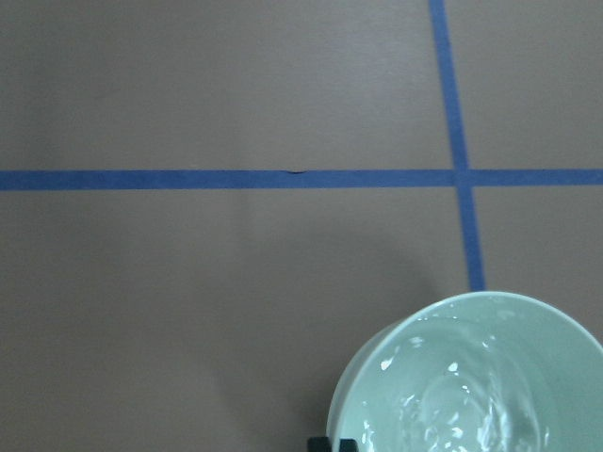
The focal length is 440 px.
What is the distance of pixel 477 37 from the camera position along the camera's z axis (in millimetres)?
260

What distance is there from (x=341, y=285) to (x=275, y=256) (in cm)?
3.8

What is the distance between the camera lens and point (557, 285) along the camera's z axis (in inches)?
9.69

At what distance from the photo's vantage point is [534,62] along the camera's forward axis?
26.3 centimetres

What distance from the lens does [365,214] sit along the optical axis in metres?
0.234

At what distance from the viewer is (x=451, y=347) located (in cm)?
21.0

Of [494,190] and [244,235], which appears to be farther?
[494,190]

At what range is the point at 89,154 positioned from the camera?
8.57 inches

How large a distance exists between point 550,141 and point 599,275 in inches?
3.24

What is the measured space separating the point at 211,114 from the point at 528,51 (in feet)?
0.633

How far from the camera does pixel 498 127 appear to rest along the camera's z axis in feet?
0.832

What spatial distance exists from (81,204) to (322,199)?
0.120 meters

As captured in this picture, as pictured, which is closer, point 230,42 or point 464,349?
point 464,349

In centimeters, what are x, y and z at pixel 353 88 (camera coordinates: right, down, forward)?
(2.9, -7.8, 24.3)

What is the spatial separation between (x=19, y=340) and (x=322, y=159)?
171 mm

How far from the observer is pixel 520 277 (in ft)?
0.799

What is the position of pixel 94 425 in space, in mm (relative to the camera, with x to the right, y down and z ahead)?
(-96, 91, 202)

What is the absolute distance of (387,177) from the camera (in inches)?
9.41

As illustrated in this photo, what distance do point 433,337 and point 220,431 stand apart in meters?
0.112

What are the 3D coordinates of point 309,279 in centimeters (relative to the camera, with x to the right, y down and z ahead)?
(0.4, 2.7, 22.5)

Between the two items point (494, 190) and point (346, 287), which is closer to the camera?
point (346, 287)
